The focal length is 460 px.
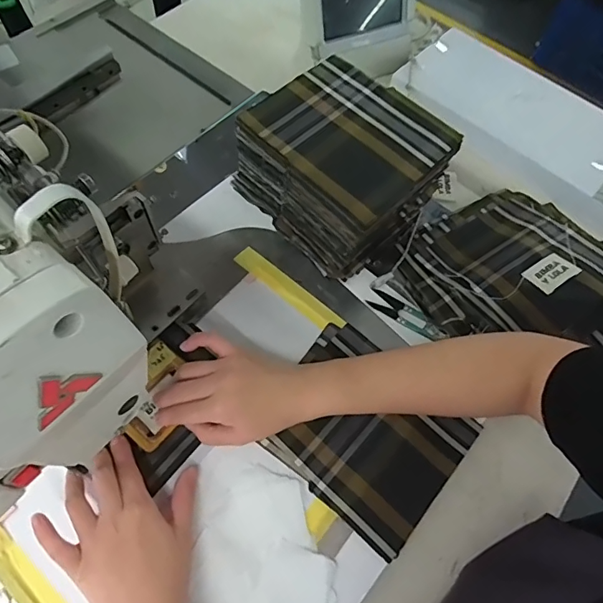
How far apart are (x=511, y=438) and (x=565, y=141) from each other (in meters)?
0.464

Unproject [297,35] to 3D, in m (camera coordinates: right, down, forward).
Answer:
(-0.006, -0.385, 0.659)

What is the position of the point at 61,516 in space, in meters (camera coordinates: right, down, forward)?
(-0.187, 0.168, 0.356)

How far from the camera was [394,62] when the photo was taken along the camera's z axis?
0.662 meters

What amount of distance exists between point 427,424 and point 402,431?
2.5cm

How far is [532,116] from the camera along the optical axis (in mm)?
671

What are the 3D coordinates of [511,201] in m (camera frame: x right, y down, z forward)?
(0.258, -0.123, 0.559)

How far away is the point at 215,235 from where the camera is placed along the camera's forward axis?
0.517m

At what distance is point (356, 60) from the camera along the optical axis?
667mm

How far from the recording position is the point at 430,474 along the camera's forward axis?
41.7 cm

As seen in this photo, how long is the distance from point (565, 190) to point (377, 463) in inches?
16.24

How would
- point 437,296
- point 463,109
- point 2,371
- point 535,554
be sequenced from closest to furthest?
1. point 2,371
2. point 535,554
3. point 437,296
4. point 463,109

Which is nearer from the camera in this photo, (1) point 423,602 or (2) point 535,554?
(2) point 535,554

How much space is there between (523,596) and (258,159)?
0.410 meters

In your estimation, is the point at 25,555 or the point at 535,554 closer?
the point at 535,554

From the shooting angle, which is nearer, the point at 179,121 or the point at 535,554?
the point at 535,554

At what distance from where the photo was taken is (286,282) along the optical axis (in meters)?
0.490

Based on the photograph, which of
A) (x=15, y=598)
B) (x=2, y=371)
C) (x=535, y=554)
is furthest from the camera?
(x=15, y=598)

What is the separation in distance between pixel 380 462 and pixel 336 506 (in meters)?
0.056

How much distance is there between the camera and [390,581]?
402mm

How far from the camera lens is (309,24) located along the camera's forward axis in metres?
0.595

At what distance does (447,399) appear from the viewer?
1.301 feet

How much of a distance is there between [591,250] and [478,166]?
184 millimetres
